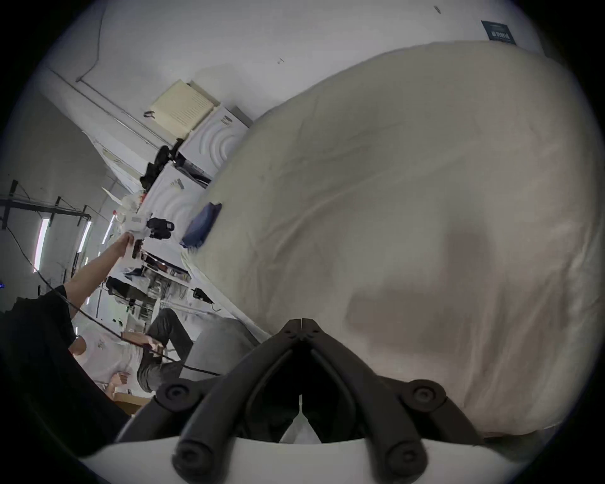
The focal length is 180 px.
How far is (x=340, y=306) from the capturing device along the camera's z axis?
147 mm

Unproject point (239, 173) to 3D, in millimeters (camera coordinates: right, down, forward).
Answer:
(-223, -244, 582)

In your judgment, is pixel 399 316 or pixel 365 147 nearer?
pixel 399 316

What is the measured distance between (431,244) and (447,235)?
1.6 centimetres

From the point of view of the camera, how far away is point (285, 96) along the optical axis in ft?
3.256

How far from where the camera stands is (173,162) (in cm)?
90.5

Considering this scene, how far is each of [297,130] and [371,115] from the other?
0.238 meters

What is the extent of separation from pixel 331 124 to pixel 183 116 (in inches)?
54.98

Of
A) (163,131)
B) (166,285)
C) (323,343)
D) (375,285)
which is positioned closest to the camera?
(323,343)

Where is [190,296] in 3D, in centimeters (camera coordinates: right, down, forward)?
(-128.2, 62.2, 173.6)

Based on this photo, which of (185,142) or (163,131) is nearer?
(185,142)

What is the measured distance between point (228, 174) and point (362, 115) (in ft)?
2.037

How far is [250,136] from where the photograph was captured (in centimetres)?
88.1

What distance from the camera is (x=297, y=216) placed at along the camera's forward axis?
24.6 cm

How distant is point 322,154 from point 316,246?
0.176m

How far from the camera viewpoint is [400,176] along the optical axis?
16.4cm

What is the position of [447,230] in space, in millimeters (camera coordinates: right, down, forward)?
(115, -9, 112)

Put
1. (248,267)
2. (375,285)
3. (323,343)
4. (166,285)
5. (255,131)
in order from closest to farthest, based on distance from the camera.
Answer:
1. (323,343)
2. (375,285)
3. (248,267)
4. (255,131)
5. (166,285)

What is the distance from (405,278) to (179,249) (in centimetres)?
123.7

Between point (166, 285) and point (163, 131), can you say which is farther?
point (166, 285)

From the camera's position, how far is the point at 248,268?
27.1 centimetres

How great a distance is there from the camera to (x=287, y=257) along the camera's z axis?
0.726 feet

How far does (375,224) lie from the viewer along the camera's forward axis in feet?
0.527
